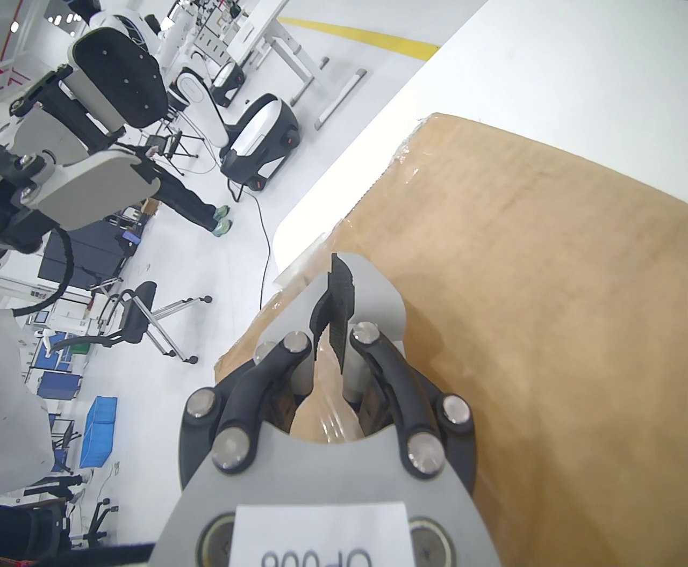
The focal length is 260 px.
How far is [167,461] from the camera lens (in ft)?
5.65

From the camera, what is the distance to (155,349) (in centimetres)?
246.1

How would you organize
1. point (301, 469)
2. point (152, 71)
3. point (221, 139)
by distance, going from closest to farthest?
point (301, 469), point (152, 71), point (221, 139)

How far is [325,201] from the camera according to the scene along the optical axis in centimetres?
45.5

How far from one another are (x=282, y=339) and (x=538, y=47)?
42.6 cm

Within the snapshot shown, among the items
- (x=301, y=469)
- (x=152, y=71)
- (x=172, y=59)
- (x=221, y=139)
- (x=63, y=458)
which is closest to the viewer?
(x=301, y=469)

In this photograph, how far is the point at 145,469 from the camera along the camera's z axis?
6.223 ft

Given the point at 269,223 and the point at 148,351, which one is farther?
the point at 148,351

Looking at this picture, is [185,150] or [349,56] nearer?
[349,56]

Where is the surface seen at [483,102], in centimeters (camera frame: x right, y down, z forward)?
(18.3, -20.7, 29.9)

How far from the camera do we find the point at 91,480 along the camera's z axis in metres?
2.56

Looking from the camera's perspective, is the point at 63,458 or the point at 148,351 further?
the point at 63,458

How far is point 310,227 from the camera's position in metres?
0.46

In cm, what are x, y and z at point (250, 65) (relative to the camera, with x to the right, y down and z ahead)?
(-117.2, -291.2, 349.4)

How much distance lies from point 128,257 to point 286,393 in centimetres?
575.6

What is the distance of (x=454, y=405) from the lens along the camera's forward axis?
6.8 cm

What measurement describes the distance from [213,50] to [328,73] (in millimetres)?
1701

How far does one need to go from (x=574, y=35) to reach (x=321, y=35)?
297.4 cm

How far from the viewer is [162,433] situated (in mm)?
1891

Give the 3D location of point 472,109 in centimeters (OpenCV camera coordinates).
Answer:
(17.2, -20.4, 30.8)

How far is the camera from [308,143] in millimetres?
1814

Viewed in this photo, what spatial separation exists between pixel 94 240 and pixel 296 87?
419.0 centimetres

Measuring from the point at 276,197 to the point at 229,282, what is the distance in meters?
0.72
